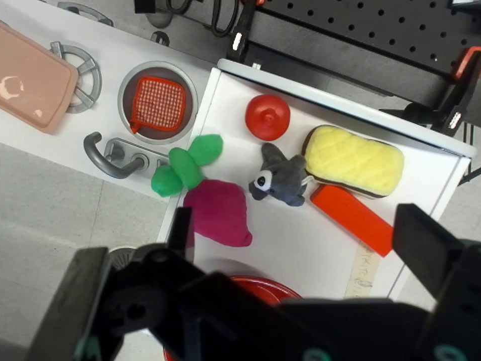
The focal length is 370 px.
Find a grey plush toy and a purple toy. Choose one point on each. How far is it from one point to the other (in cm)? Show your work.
Grey plush toy: at (279, 182), depth ≈ 31.4 cm
Purple toy: at (215, 199), depth ≈ 33.8 cm
Gap in the image plane ≈ 5.8 cm
Depth gap = 33.8 - 31.4 = 2.4 cm
Total distance = √(gap in the image plane² + depth gap²) = √(5.8² + 2.4²) = 6.3 cm
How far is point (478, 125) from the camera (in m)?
0.457
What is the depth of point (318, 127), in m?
0.319
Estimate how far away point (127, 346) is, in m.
1.466
